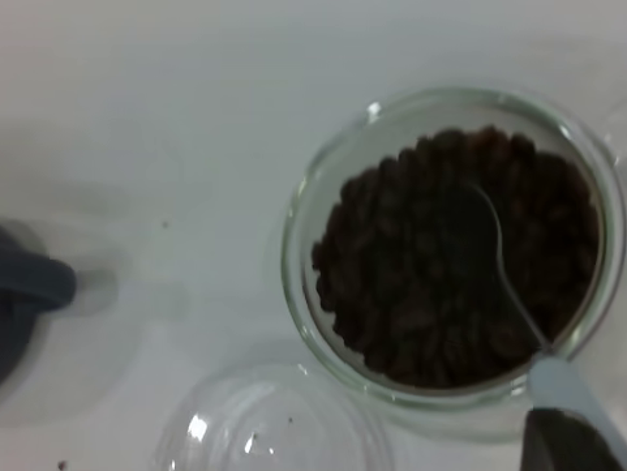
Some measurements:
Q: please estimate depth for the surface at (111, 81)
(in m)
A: ~0.366 m.
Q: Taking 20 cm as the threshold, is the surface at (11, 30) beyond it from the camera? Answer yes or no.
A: Yes.
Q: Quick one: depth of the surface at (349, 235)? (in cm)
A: ~22.4 cm.
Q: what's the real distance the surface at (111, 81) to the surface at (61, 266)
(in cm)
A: ~10.1 cm.
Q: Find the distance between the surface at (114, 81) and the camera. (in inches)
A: ~14.4 in.
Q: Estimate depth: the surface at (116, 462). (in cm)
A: ~30.9 cm.
